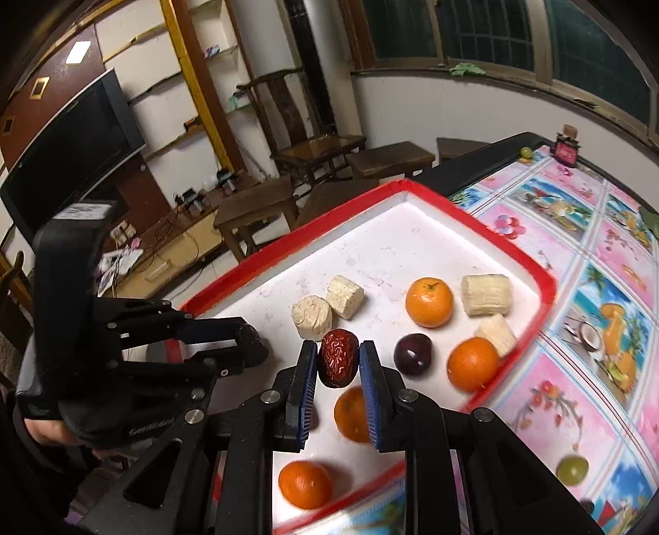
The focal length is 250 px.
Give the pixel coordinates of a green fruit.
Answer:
(573,470)

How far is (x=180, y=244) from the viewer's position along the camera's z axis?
136.3cm

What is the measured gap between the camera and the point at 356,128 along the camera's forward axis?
1684 mm

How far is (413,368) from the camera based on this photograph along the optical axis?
15.1cm

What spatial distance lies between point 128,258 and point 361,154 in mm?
1615

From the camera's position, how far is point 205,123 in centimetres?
132.9

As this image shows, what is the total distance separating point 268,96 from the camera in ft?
3.90

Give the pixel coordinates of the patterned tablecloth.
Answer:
(597, 255)

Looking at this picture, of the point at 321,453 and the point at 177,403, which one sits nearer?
the point at 177,403

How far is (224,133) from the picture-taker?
1.44 metres

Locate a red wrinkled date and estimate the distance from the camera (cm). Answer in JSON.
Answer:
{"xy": [338, 363], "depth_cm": 11.4}

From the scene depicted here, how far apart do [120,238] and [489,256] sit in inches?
84.38

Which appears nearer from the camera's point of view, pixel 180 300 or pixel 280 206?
pixel 280 206

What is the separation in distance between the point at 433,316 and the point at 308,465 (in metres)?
0.13

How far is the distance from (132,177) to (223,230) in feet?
3.69

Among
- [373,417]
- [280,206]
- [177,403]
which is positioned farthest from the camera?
[280,206]

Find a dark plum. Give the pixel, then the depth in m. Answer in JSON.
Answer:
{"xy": [413, 354], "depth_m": 0.152}

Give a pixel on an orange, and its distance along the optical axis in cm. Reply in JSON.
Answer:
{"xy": [473, 362], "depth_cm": 13.1}

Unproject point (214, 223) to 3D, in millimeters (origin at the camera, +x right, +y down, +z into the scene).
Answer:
(-532, -263, 996)

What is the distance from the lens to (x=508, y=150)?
379 millimetres

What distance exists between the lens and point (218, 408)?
169 mm

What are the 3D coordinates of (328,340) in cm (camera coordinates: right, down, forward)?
(-0.4, 2.8, 12.1)
